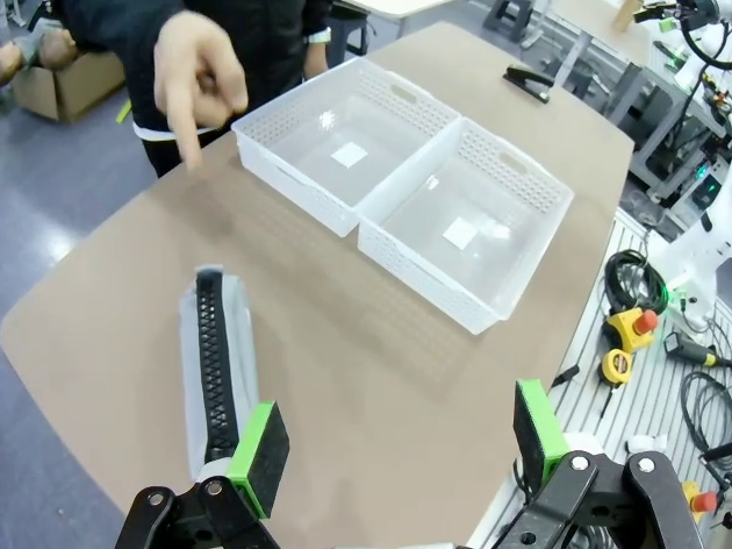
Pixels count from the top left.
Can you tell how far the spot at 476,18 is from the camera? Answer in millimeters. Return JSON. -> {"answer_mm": 2967}
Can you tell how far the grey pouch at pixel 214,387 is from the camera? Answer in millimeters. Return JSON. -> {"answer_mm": 338}
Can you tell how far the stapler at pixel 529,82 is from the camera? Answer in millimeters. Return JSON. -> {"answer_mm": 880}
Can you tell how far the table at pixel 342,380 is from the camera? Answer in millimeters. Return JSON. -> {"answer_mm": 458}
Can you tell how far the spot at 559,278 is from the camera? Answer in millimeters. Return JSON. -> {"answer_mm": 598}
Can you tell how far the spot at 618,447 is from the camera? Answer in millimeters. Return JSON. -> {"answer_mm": 609}
